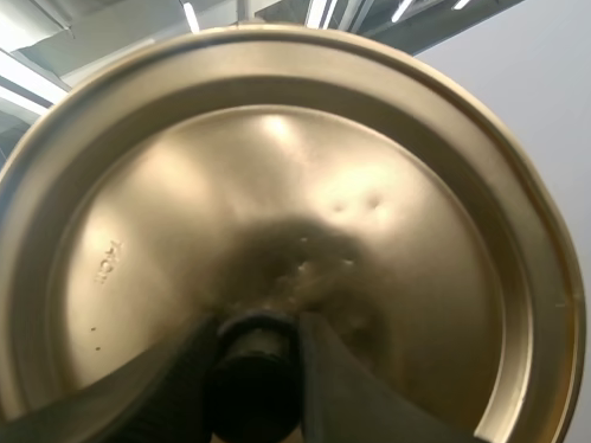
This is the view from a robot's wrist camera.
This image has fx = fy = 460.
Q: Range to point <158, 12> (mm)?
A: It's roughly 3619 mm from the lens.
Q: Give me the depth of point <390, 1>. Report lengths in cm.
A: 453.1 cm or so.
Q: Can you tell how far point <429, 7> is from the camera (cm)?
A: Maybe 456.3 cm.
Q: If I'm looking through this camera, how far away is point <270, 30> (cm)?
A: Estimated at 14.5 cm.
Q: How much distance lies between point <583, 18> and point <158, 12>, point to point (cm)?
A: Around 361.3 cm.
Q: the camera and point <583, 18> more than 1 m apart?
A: no
